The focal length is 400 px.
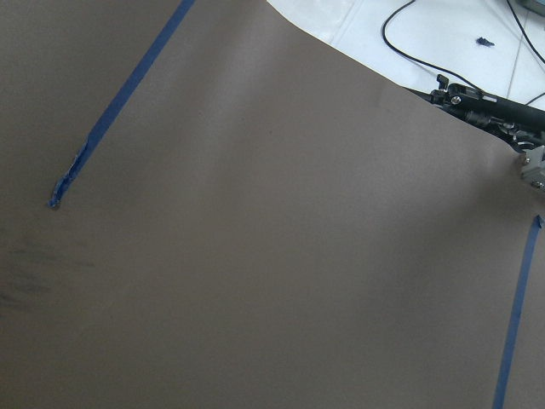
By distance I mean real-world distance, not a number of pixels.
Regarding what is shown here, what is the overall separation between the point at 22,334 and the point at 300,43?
1.091 feet

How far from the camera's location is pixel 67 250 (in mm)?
285

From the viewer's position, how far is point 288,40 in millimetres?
380

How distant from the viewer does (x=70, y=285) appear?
279 mm

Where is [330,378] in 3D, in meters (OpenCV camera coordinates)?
(0.045, 0.133, 0.307)

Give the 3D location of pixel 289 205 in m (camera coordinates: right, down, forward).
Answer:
(0.014, -0.001, 0.337)

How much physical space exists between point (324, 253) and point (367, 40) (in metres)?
0.350

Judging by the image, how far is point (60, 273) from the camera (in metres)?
0.280

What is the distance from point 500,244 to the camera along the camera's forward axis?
37.9 cm

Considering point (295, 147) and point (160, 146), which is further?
point (295, 147)

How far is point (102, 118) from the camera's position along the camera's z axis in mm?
316

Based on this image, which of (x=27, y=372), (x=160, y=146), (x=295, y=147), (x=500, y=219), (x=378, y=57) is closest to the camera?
(x=27, y=372)

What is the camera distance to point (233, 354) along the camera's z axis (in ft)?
0.965

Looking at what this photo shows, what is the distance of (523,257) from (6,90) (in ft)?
1.556

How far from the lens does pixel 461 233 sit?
1.221 feet

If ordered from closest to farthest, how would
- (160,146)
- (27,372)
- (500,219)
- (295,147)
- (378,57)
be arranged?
(27,372), (160,146), (295,147), (500,219), (378,57)

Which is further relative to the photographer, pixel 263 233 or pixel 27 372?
pixel 263 233

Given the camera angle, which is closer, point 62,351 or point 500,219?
point 62,351

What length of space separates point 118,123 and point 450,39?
0.500 m

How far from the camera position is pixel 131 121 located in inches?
12.65

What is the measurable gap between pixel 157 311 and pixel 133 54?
0.704 feet

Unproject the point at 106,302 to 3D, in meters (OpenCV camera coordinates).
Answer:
(-0.118, 0.068, 0.282)

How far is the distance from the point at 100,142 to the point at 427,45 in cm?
47.6
